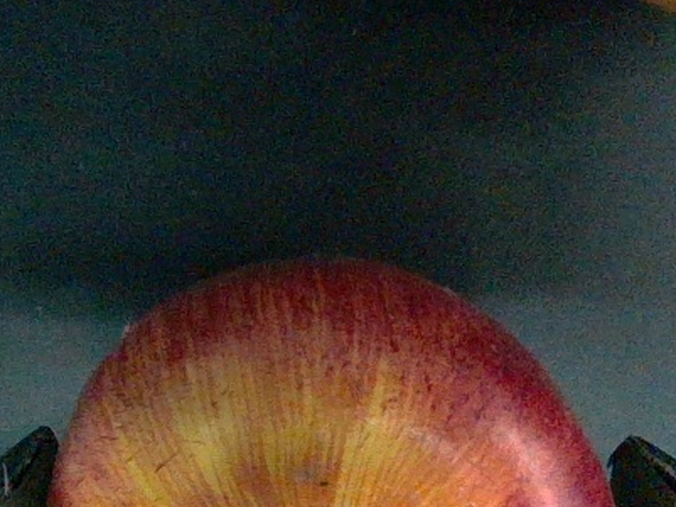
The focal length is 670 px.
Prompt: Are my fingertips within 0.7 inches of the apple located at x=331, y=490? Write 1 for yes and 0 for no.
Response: 0

